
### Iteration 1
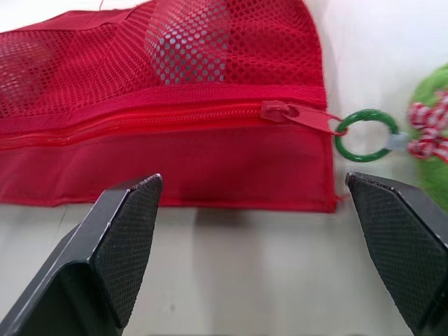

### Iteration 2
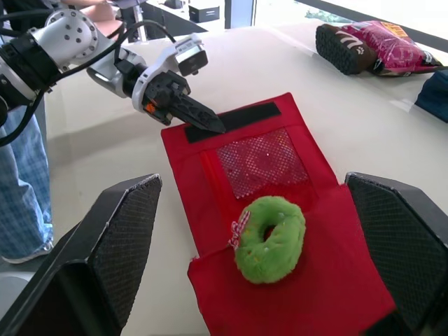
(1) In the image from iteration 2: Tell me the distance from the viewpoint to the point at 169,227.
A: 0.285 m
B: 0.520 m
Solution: A: 0.285 m
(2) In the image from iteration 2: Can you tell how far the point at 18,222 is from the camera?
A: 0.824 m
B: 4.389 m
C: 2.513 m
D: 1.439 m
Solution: A: 0.824 m
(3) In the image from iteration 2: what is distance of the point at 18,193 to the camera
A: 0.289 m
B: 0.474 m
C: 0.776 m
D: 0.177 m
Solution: C: 0.776 m
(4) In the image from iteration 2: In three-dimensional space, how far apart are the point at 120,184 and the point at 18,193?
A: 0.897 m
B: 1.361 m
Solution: A: 0.897 m
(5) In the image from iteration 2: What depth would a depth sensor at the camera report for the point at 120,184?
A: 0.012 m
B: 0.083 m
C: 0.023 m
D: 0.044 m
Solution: B: 0.083 m
